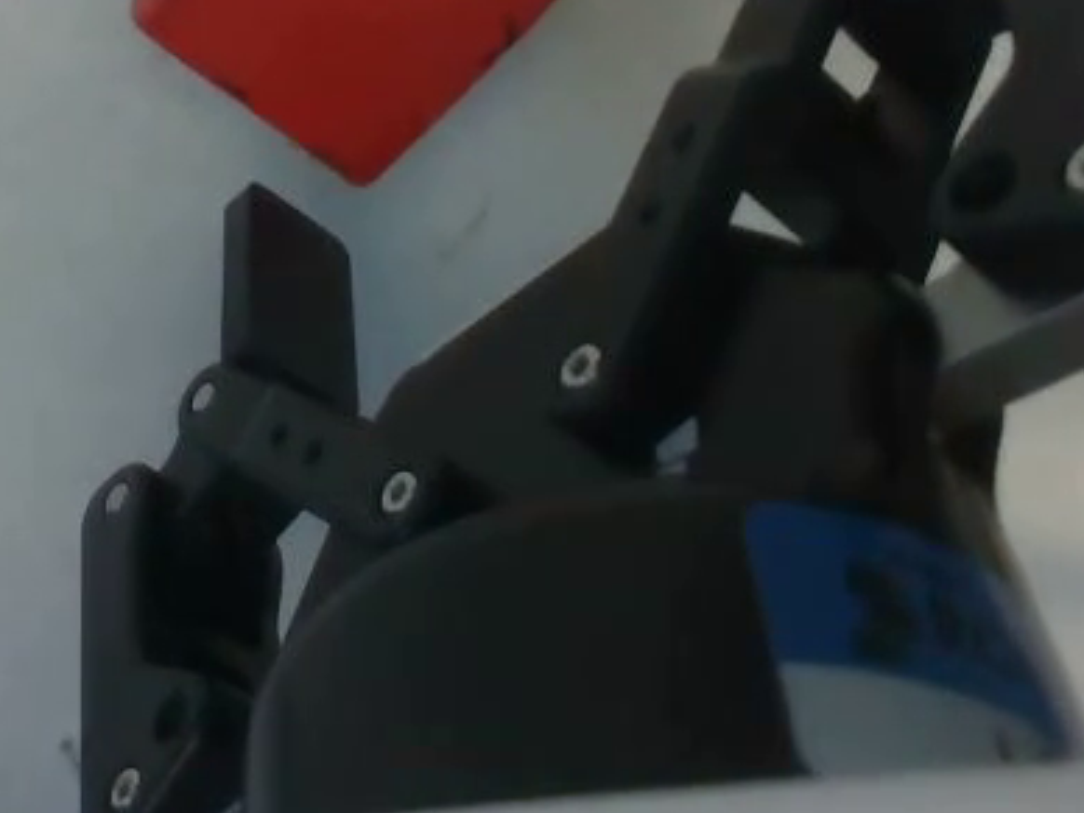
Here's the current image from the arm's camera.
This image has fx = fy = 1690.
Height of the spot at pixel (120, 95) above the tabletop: 0.0 cm
